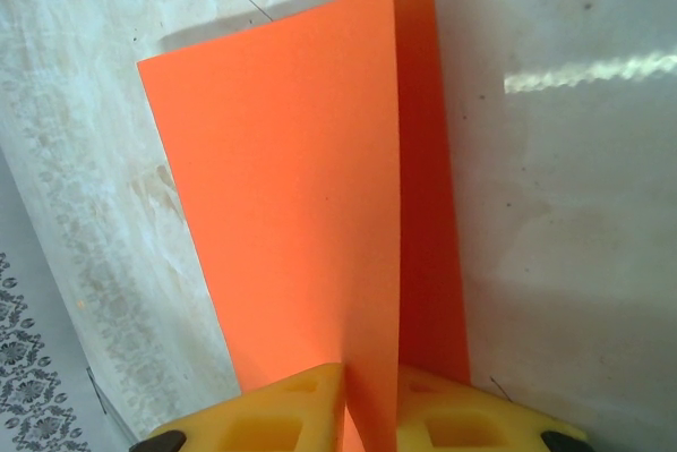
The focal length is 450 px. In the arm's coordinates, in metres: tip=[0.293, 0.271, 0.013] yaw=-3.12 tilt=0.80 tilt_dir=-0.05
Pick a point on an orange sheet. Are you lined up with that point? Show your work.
Orange sheet: at (283, 122)
Where the gripper would land, going straight down: (365, 383)
Gap right in the picture ≈ -0.027 m
Gap up in the picture ≈ 0.051 m
Picture right, in the arm's axes = (cos(yaw), sin(yaw)) = (cos(-3.12), sin(-3.12)) = (-1.000, -0.022)
Picture up, in the arm's axes = (-sin(yaw), cos(yaw)) = (0.022, -1.000)
Move = gap right * picture right + gap up * picture up = -0.027 * (-1.000, -0.022) + 0.051 * (0.022, -1.000) = (0.028, -0.050) m
New position = tip + move = (0.293, 0.271) + (0.028, -0.050) = (0.321, 0.221) m
Length of the move = sqrt(0.028^2 + (-0.050)^2) = 0.057 m
Lined up (within 0.02 m)? 0.057 >= 0.02, so no
